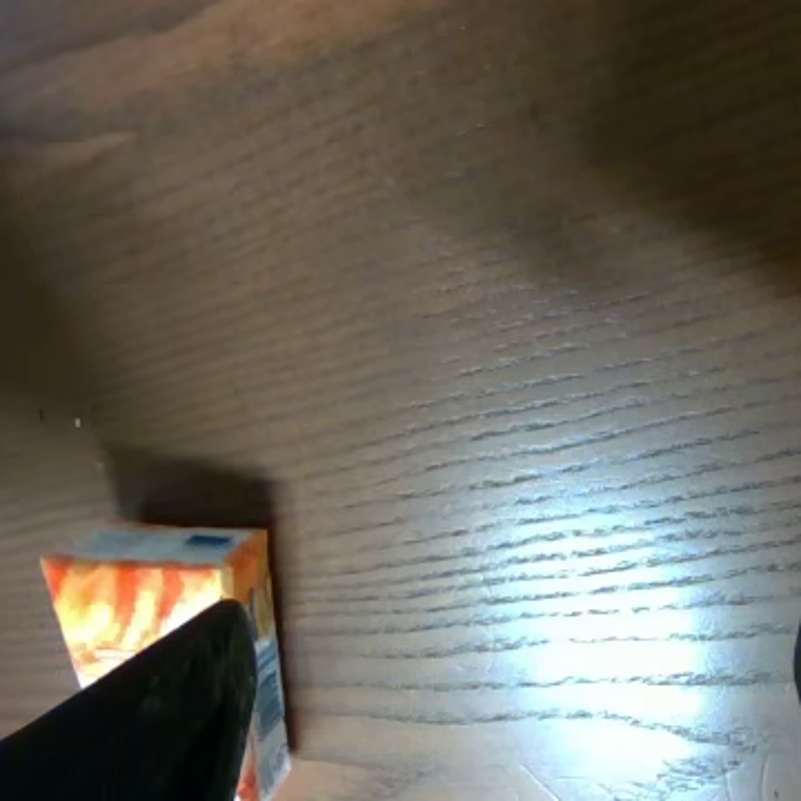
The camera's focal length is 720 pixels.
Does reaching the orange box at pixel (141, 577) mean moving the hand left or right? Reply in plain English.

To center on the orange box, the arm must translate left.

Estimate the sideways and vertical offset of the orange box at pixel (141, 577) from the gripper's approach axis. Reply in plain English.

To line the gripper up with the orange box at pixel (141, 577) in its own frame, it should move 0.088 meters to the left and 0.038 meters down.

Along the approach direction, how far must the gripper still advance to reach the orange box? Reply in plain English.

Measured along the approach axis, the fingertips are short of the orange box by 0.064 meters.

